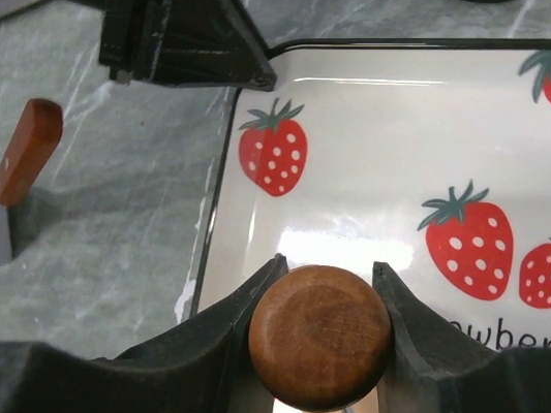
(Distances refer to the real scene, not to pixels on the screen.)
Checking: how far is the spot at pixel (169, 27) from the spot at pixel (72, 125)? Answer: about 0.178 meters
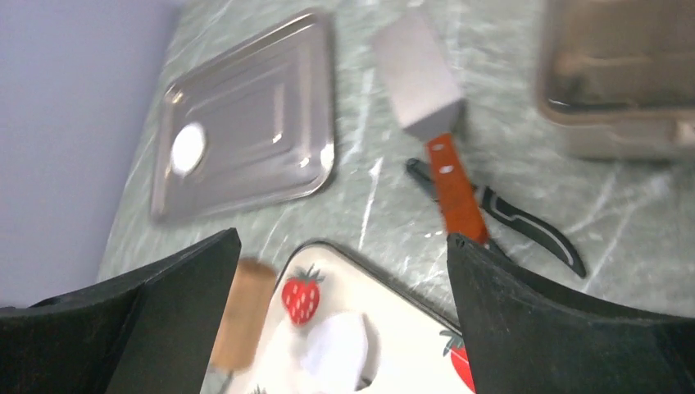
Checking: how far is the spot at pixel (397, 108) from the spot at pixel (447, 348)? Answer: about 0.238 meters
